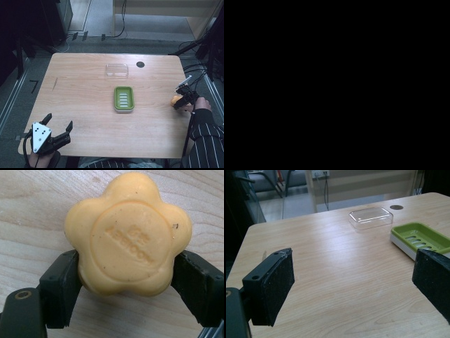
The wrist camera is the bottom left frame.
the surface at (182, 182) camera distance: 10.8 cm
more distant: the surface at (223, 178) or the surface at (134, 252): the surface at (223, 178)
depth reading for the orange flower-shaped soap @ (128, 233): 6.8 cm
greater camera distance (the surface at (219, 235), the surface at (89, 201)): the surface at (219, 235)
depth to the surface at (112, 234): 6.9 cm
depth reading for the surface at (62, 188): 10.5 cm
